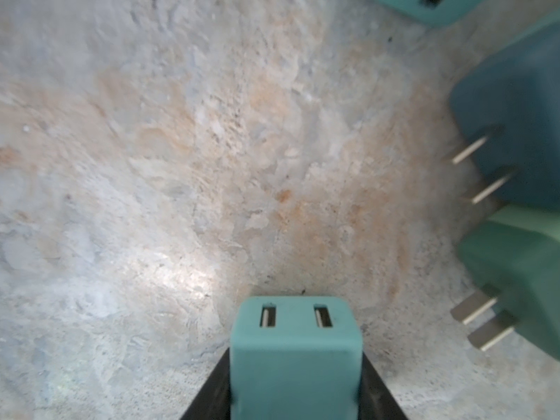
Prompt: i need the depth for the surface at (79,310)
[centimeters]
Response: about 9.2 centimeters

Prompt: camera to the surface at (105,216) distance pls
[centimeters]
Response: about 8.6 centimeters

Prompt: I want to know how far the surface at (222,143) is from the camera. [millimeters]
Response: about 81 millimeters

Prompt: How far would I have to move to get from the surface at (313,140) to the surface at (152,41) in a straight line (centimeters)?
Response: about 5.6 centimeters

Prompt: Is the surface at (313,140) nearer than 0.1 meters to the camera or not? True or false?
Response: true

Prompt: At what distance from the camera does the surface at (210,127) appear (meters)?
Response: about 0.080 meters

